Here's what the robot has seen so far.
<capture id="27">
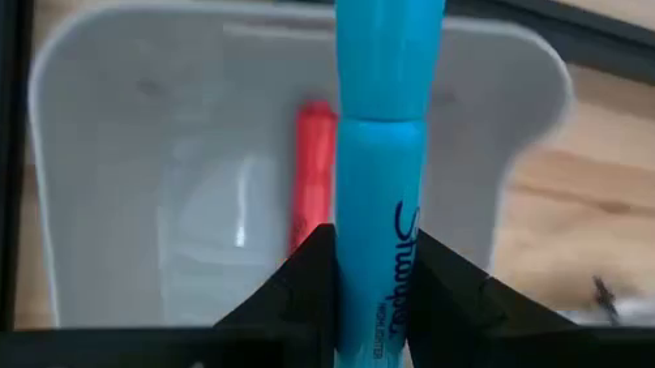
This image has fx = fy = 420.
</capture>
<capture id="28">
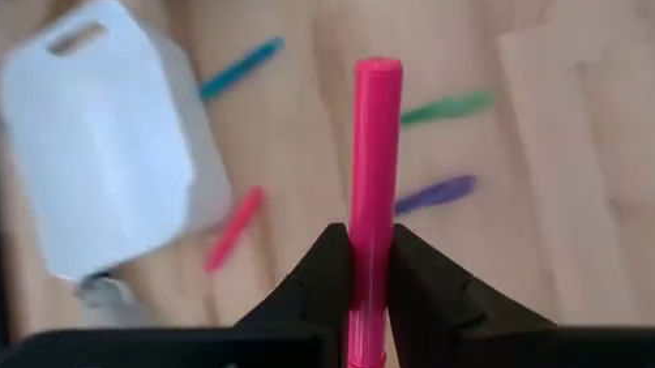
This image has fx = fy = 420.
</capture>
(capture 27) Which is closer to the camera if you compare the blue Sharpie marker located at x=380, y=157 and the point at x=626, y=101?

blue Sharpie marker located at x=380, y=157

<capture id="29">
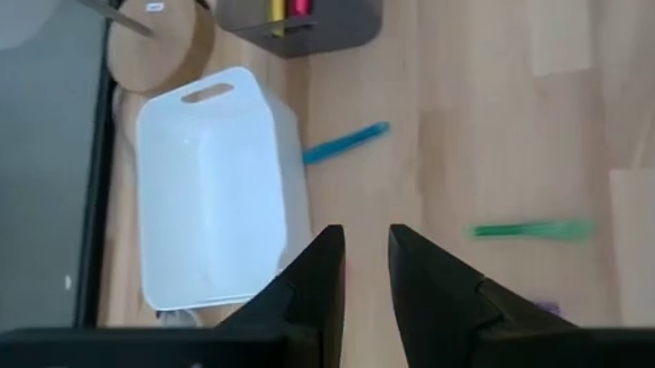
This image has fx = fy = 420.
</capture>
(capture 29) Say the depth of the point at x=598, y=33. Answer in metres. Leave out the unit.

0.321

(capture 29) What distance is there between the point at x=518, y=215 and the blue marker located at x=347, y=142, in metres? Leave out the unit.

0.159

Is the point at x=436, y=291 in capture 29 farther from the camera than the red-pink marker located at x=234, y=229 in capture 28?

no

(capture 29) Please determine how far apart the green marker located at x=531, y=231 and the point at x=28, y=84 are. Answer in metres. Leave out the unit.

2.472

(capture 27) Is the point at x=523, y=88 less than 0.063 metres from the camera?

no

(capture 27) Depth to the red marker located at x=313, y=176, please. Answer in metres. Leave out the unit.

0.179

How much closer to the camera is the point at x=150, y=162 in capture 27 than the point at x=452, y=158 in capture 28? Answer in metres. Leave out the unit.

0.145

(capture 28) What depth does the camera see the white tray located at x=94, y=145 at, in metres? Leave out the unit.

0.414

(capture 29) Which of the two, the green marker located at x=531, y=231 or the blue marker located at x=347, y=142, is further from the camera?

blue marker

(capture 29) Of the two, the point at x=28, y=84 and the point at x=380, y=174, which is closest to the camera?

point at x=380, y=174

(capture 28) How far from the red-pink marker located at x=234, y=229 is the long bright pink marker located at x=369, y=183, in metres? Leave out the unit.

0.301

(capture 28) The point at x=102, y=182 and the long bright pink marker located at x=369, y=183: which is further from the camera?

point at x=102, y=182

